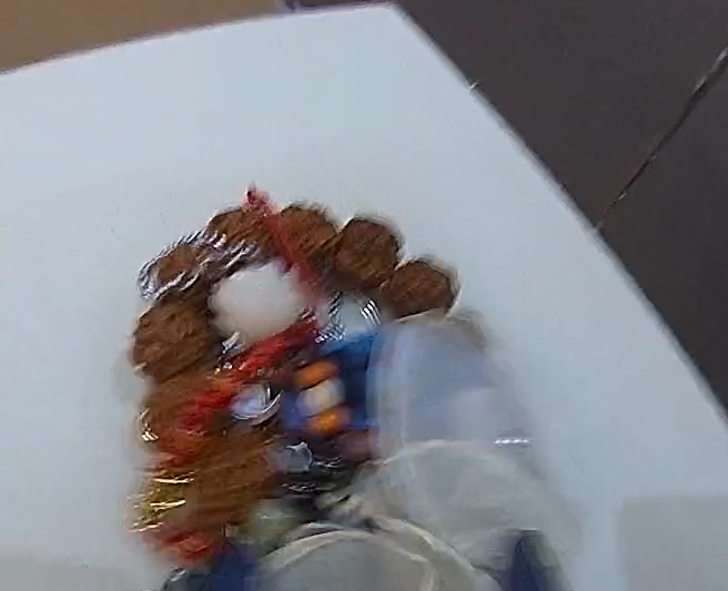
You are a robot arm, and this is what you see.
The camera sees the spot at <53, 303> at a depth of 166 millimeters.
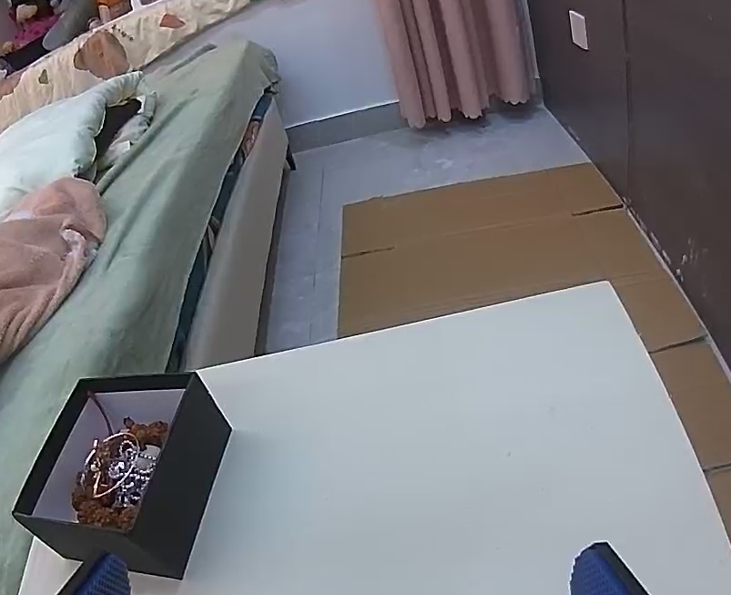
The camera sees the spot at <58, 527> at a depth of 274 millimeters.
